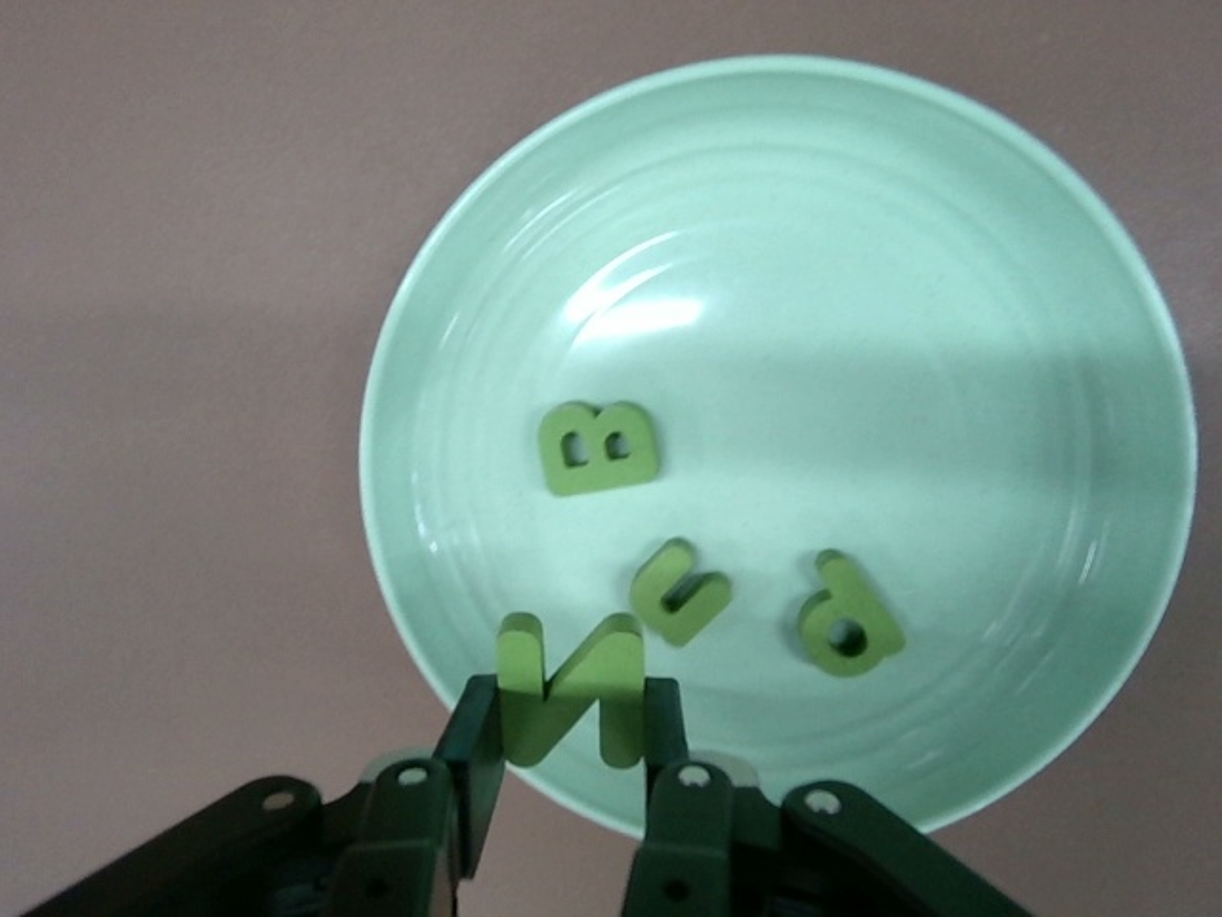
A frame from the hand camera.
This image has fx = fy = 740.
### The small green letter at (592, 449) — how wide is it in reality, in centimeters?
about 3.1 cm

### i need the depth for the small green letter at (592, 449)
Use centimeters.
about 20.1 cm

### the depth at the pale green plate, in centimeters?
about 19.1 cm

